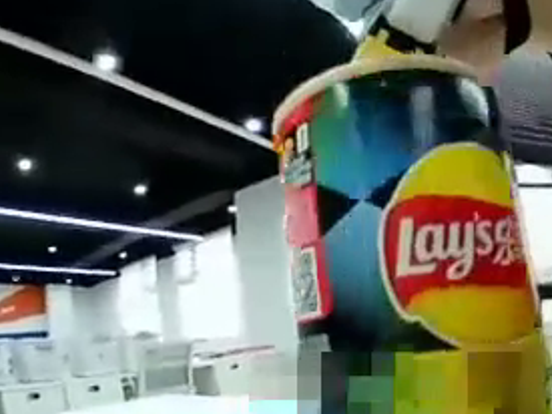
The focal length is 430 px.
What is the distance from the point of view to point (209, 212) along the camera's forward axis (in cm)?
579.8

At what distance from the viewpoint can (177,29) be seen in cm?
277.8

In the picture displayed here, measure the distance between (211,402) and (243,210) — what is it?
4246 mm

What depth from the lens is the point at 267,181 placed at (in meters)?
4.982

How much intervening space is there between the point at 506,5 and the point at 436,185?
0.196 m

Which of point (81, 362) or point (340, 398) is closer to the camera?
point (340, 398)

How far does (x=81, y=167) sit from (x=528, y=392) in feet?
15.802

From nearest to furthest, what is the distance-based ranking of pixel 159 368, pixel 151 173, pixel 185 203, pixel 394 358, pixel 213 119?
pixel 394 358, pixel 159 368, pixel 213 119, pixel 151 173, pixel 185 203

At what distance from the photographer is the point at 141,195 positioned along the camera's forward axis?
513.1 cm

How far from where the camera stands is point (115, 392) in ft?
7.534

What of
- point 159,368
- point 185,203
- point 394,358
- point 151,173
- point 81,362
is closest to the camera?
point 394,358

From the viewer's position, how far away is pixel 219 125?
3.703m

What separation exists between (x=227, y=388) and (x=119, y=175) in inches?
109.23

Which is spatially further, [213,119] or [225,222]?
[225,222]

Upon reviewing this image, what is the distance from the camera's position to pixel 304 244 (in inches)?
3.94

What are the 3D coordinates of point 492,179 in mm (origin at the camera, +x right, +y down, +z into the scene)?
(49, -7, 87)

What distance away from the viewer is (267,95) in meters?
3.595

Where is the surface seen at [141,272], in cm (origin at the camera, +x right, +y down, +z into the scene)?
(-216.8, 92.8, 640.5)

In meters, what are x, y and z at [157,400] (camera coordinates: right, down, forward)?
(-0.366, 0.505, 1.068)

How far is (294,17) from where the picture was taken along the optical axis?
2768 mm

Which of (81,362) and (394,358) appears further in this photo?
(81,362)

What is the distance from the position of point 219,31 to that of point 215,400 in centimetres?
253.6

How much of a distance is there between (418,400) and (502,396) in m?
0.018
